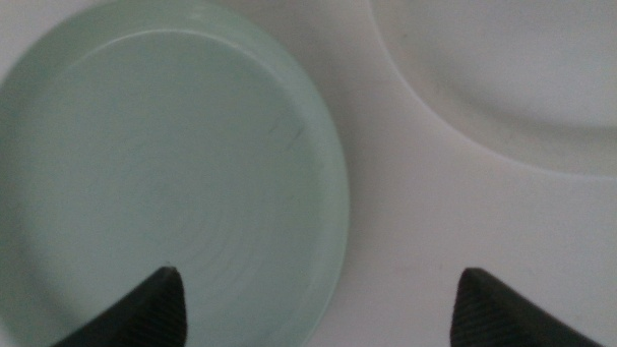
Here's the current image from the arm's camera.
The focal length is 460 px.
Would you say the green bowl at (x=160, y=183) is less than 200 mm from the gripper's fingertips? Yes.
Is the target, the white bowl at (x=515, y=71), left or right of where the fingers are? Right.
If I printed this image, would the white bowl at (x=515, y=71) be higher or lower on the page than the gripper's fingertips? Higher.
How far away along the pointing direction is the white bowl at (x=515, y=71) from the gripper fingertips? 99 mm.
